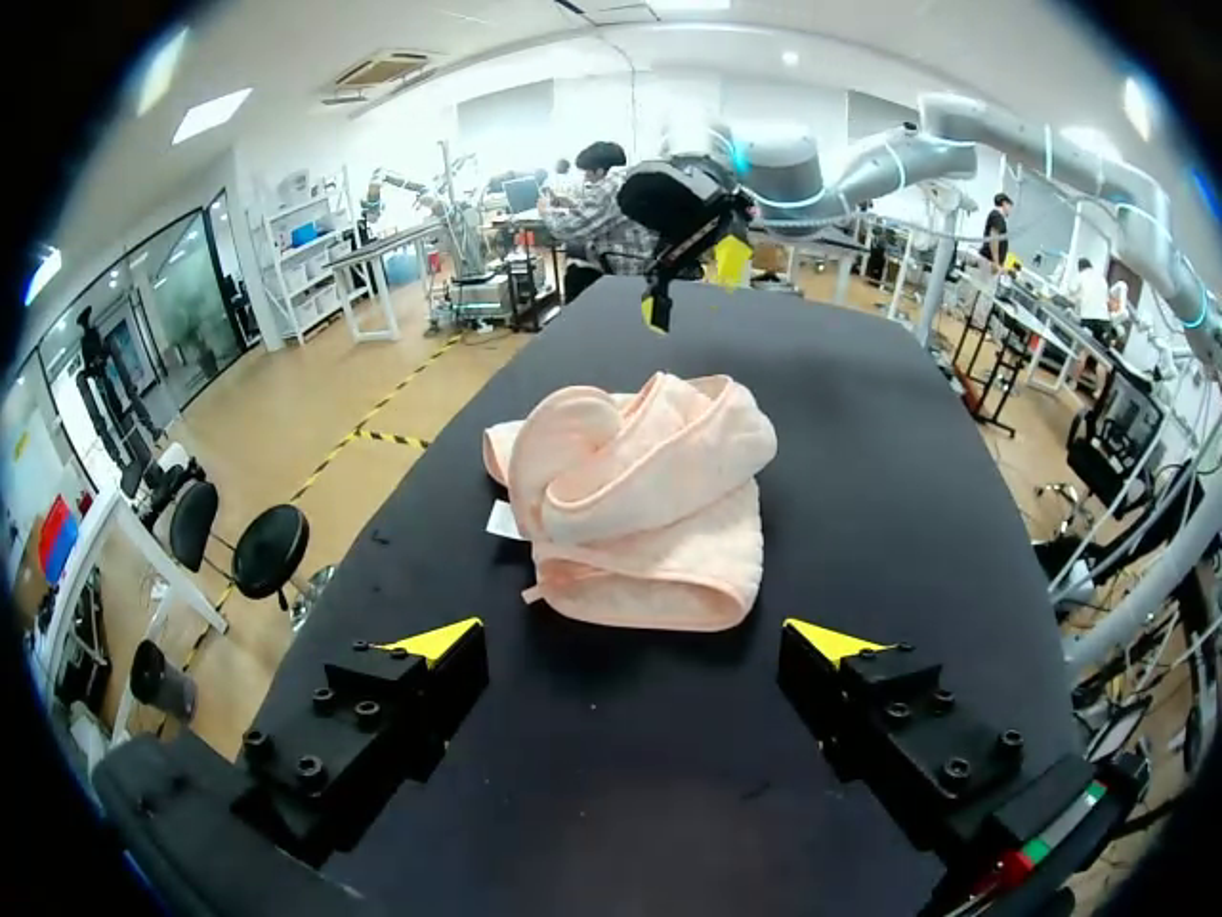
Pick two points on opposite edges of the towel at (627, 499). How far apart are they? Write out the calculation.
Real span ≈ 16.9 cm
Edges: (508, 493), (758, 506)
Span in the image = √((758 − 508)² + (506 − 493)²) = 250 px
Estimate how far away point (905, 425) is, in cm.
42.3
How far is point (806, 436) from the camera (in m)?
0.40
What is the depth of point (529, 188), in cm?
183.1
